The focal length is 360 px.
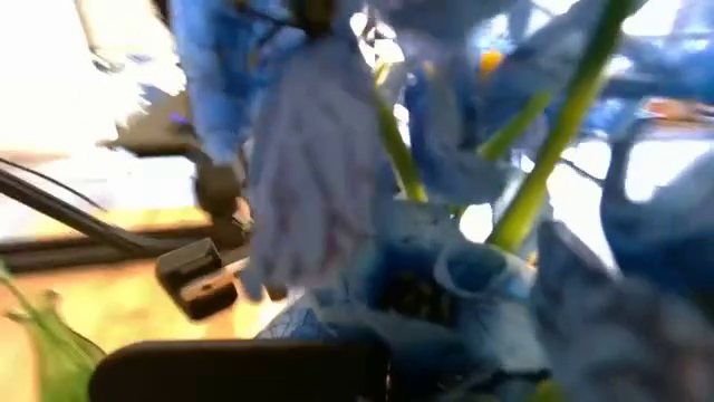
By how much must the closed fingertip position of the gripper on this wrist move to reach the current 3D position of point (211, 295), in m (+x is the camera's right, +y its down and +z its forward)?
(-0.112, 0.043, 0.130)

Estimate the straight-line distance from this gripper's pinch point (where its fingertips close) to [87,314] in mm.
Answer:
548

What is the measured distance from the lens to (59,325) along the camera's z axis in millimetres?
350

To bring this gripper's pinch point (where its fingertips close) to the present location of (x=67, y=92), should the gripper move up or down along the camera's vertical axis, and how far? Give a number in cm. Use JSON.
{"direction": "up", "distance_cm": 84.6}

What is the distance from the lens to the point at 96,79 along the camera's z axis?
2680mm

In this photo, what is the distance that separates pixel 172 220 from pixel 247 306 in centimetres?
26.7

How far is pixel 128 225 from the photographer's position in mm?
634

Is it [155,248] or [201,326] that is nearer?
[201,326]

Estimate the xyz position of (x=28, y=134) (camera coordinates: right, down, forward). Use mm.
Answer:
(-2559, -519, 2726)

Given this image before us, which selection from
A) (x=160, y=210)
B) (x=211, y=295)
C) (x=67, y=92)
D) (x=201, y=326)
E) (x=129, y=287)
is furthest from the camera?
(x=67, y=92)

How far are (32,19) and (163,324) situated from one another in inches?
123.67

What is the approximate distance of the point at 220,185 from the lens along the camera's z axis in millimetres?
539

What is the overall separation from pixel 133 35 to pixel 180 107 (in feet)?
6.18

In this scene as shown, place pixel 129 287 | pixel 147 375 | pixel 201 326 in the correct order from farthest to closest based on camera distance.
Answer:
pixel 129 287
pixel 201 326
pixel 147 375

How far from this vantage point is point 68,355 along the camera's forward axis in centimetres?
35.2

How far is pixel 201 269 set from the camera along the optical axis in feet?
0.74

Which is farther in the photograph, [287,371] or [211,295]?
[211,295]

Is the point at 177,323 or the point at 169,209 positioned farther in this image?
the point at 169,209

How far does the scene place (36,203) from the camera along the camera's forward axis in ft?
1.65

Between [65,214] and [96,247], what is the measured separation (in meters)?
0.08

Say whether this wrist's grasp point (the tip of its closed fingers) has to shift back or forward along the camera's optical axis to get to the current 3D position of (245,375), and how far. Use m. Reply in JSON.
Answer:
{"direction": "back", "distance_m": 0.074}

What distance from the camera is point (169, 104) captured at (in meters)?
1.11

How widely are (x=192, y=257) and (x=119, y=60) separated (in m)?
2.96

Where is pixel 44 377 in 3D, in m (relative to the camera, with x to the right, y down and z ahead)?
(-0.312, 0.170, 0.349)

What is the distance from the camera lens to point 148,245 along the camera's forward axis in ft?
1.90

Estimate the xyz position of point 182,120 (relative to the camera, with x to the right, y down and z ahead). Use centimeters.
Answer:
(-50.2, -22.8, 99.1)

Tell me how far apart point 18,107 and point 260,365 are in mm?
3717
